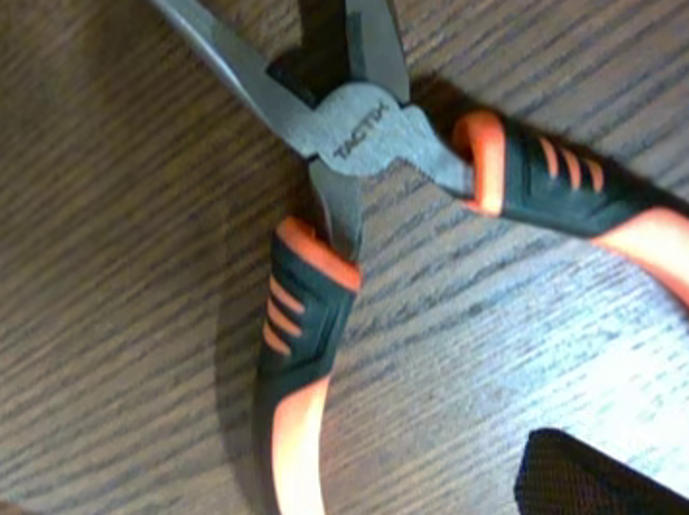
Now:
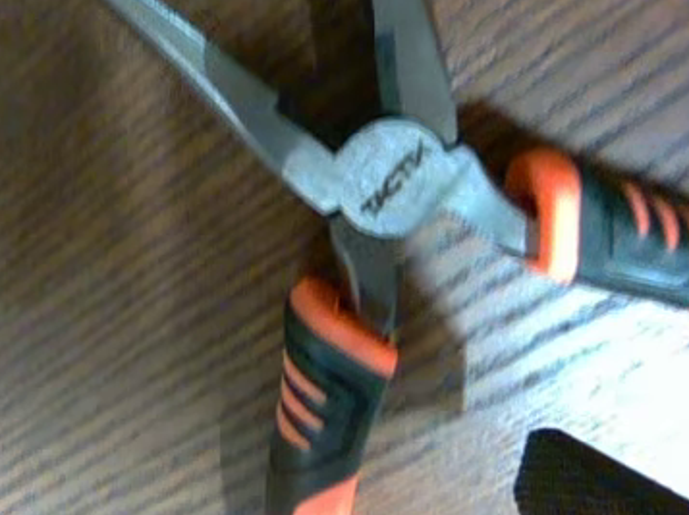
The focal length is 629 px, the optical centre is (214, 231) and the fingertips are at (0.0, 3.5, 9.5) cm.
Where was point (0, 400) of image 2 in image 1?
[28, 323]
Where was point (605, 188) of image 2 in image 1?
[524, 141]
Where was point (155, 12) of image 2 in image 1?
out of view
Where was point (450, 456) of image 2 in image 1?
[408, 375]
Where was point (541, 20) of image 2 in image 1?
[479, 11]
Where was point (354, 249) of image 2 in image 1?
[327, 187]
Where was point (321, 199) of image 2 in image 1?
[301, 146]
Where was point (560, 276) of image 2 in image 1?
[489, 211]
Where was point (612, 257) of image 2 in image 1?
[529, 196]
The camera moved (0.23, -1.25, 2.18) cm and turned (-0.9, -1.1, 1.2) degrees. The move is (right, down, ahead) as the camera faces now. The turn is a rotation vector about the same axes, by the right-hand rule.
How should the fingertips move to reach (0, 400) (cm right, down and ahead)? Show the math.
Same point in image 1: (28, 323)
Lens distortion: small
With the camera's turn undone = (28, 323) rotated by (0.9, 1.1, -1.2) degrees = (43, 316)
Shift in y = 316 − 400 = -84 px
Pixels from centre = 316 − 231 = 85 px
Depth = (focal length × move down − pixels from centre × move ahead) / shift = (629 × (-1.25) − 85 × 2.18) / (-84) = (-786.25 − 185.3) / (-84) = -971.55 / (-84) = 11.6 cm
Right of the camera = (x − centre x) × depth / focal length = (0 − 214) × 11.6 / 629 = -3.9 cm
Down from the camera = (y − centre y) × depth / focal length = (400 − 231) × 11.6 / 629 = 3.1 cm
Offset = (right, down, depth) − fingertips = (-3.9, 3.1, 11.6) − (0.0, 3.5, 9.5) = (-3.9, -0.4, 2.1) cm
Between the fingers? no
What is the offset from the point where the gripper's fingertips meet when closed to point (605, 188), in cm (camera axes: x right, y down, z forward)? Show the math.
Same point in image 1: (524, 141)
Lens distortion: small
With the camera's turn undone = (524, 141) rotated by (0.9, 1.1, -1.2) degrees = (538, 123)
Shift in x = 538 − 605 = -67 px
Pixels from centre = 538 − 214 = 324 px
Depth = (focal length × move right − pixels from centre × move ahead) / shift = (629 × 0.23 − 324 × 2.18) / (-67) = (144.67 − 706.32) / (-67) = -561.65 / (-67) = 8.4 cm
Right of the camera = (x − centre x) × depth / focal length = (605 − 214) × 8.4 / 629 = 5.2 cm
Down from the camera = (y − centre y) × depth / focal length = (188 − 231) × 8.4 / 629 = -0.6 cm
Offset = (right, down, depth) − fingertips = (5.2, -0.6, 8.4) − (0.0, 3.5, 9.5) = (5.2, -4.1, -1.1) cm
Between the fingers? no
